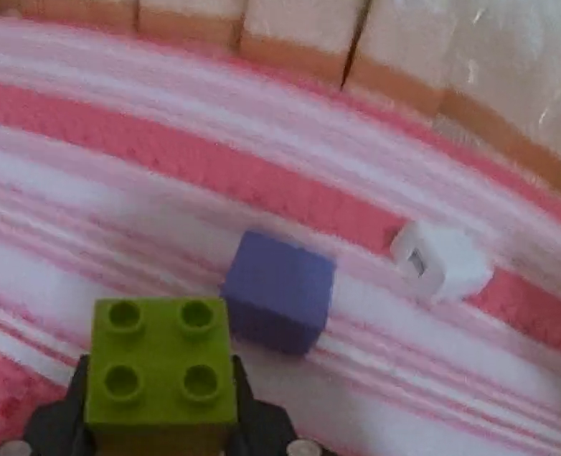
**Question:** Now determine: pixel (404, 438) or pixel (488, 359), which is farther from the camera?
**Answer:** Pixel (488, 359)

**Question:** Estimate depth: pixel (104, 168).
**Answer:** 8.1 in

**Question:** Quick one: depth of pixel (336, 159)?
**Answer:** 11.1 in

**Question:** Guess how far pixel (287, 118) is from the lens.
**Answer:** 12.0 in

